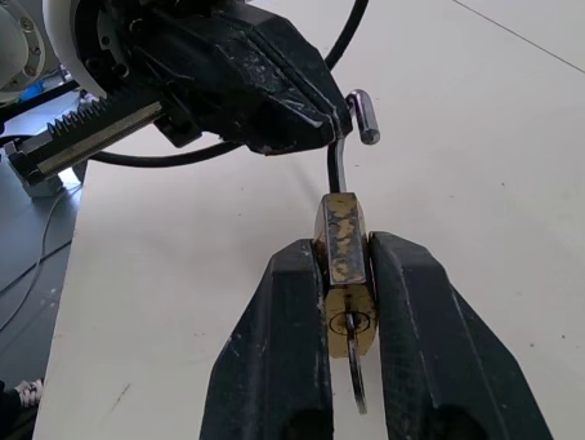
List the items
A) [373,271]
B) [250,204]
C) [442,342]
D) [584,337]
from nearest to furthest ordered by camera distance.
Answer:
[442,342], [373,271], [584,337], [250,204]

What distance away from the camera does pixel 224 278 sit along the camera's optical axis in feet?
0.937

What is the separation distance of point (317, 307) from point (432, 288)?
17 millimetres

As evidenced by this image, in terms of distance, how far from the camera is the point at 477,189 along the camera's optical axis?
0.288 meters

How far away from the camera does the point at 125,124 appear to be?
5.77 inches

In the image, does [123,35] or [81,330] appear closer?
[123,35]

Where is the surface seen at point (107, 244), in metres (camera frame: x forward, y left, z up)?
(0.333, 0.122, -0.016)

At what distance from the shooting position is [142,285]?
297 millimetres

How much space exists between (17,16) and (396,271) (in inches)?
7.63

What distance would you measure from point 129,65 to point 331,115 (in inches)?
3.07

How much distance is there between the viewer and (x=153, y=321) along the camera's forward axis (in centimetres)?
27.3

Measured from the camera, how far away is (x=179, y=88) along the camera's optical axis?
0.137 m

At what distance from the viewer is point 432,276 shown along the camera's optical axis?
78 mm

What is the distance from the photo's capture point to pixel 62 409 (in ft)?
0.804

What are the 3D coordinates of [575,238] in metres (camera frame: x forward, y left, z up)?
(0.247, -0.140, -0.009)

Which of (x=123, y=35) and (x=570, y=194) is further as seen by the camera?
(x=570, y=194)

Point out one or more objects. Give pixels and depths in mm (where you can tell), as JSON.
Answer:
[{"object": "thin key", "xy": [356, 390]}, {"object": "brass padlock", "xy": [343, 271], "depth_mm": 90}, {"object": "silvery shackle", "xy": [336, 168]}]

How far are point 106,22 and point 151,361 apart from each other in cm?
17.0
